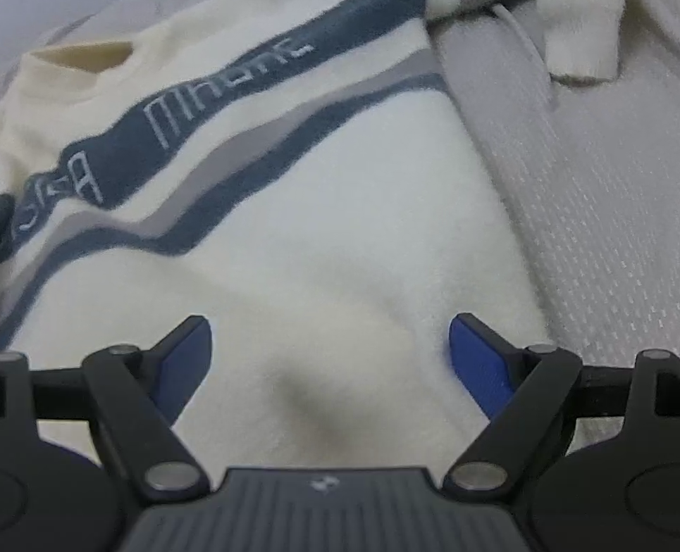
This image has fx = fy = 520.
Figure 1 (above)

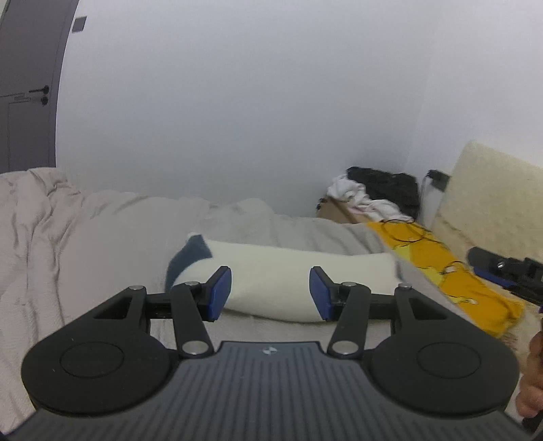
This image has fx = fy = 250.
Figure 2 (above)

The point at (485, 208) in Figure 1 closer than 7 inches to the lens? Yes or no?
No
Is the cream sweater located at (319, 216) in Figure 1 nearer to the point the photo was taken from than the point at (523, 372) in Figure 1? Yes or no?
No
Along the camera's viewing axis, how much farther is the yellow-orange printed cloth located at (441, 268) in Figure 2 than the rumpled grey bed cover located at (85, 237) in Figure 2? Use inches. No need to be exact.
About 5 inches further away.
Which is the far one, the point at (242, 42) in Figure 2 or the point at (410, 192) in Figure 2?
The point at (410, 192) in Figure 2 is more distant.
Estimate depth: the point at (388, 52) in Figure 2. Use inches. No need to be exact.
Its depth is about 39 inches.
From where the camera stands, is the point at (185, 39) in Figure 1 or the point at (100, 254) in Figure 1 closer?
That would be the point at (100, 254) in Figure 1.
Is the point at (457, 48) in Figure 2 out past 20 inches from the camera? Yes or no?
Yes
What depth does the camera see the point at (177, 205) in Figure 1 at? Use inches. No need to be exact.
It's 12 inches away.
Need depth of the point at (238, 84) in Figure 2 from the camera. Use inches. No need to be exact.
Depth: 41 inches.
